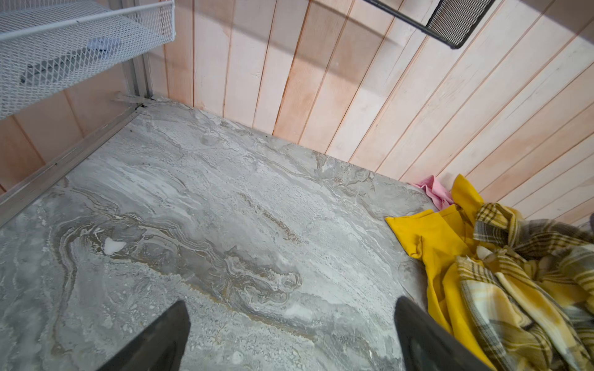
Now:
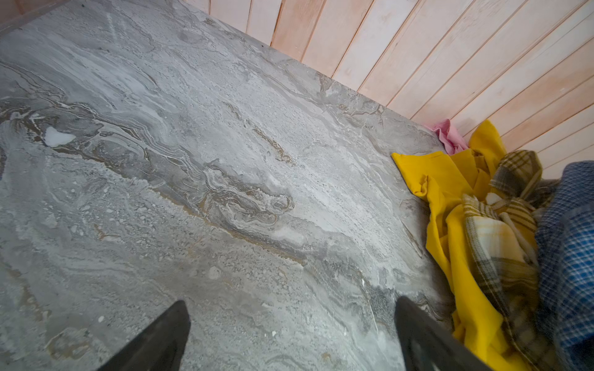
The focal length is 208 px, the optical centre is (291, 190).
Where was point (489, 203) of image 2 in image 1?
[481, 257]
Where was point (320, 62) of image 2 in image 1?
[315, 142]
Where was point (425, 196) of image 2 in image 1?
[421, 257]
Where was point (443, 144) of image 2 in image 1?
[431, 199]
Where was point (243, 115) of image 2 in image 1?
[254, 202]
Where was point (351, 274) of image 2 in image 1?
[359, 346]
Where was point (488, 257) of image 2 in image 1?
[487, 321]
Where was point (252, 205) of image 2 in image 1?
[266, 286]
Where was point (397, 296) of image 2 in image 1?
[405, 365]
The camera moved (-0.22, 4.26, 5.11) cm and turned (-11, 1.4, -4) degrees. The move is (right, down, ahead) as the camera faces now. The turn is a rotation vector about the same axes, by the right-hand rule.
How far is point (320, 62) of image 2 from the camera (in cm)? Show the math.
Match in image 1: (315, 142)
Lens distortion: small, but non-square pixels can throw off triangulation
Estimated depth ≈ 41.2 cm
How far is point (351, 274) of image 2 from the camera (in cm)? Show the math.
Match in image 1: (359, 346)
Lens distortion: small, but non-square pixels can throw off triangulation
Estimated depth ≈ 22.8 cm
